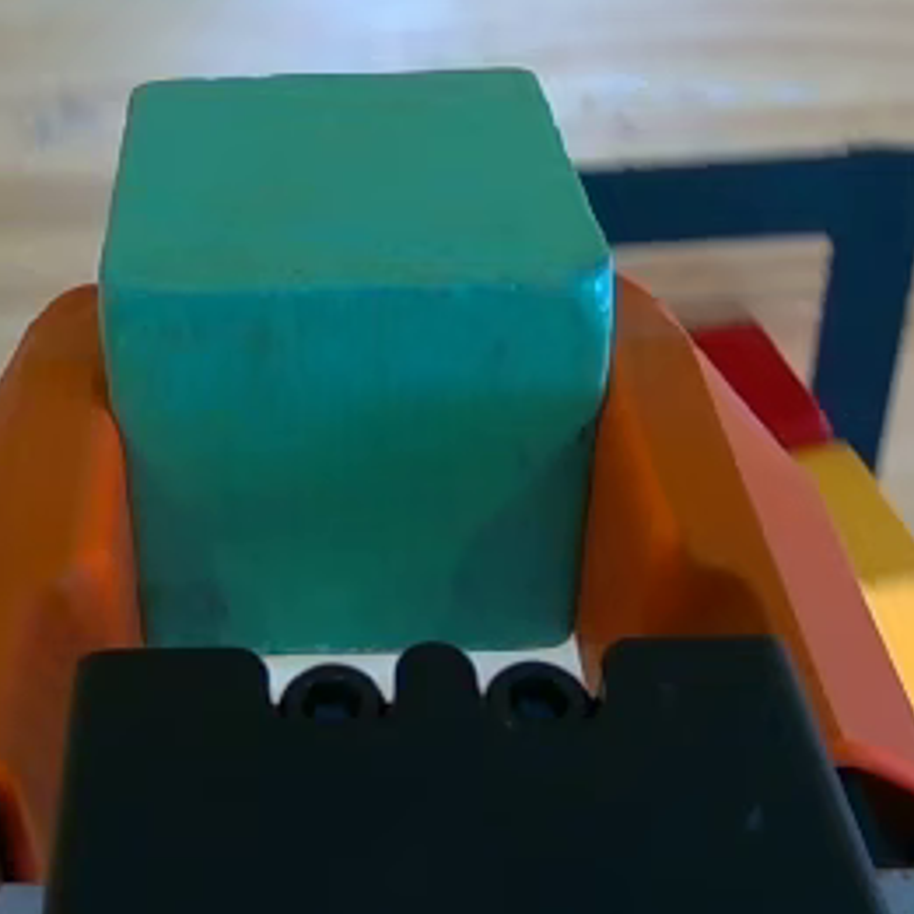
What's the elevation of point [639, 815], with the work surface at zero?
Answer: 209mm
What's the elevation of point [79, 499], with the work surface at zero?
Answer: 173mm
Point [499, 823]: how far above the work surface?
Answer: 209mm
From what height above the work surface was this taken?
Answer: 259mm
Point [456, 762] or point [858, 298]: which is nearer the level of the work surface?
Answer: Point [858, 298]
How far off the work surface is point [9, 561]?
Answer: 179mm
